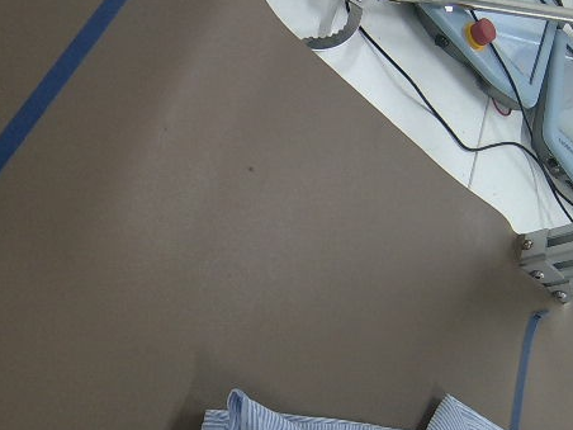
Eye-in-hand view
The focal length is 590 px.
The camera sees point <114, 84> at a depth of 12.7 inches.
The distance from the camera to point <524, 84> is 29.6 inches.
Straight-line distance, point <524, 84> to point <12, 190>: 25.7 inches.
